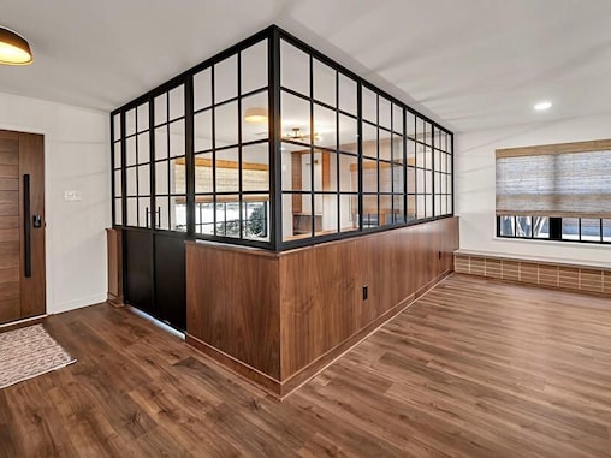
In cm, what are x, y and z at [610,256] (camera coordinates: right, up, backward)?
(405, -37, -487)

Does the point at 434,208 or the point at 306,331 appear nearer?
the point at 306,331

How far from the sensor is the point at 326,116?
181 inches

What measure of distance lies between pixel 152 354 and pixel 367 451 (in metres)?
1.85

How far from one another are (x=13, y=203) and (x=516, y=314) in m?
5.47

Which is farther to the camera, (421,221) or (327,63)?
(421,221)

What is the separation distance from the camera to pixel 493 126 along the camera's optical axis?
5.40 metres

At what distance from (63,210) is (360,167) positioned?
3328 mm

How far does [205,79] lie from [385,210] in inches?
148

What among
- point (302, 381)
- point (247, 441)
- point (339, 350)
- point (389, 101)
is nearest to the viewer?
point (247, 441)

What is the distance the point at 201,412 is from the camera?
1946 mm

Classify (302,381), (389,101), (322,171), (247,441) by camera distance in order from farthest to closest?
(322,171) → (389,101) → (302,381) → (247,441)

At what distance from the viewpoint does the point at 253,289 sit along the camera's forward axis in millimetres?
2271

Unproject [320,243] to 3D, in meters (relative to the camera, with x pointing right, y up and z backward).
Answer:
(0.10, -0.11, -2.58)

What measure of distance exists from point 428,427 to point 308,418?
663 millimetres

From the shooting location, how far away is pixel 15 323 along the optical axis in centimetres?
321

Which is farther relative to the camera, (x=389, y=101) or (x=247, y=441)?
(x=389, y=101)

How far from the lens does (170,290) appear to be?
10.4 ft

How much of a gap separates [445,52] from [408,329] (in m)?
2.42

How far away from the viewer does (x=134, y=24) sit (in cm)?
202

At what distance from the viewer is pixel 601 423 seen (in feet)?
6.58

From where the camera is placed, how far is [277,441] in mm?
1748

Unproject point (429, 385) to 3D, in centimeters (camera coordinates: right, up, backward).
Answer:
(83, -106, -233)
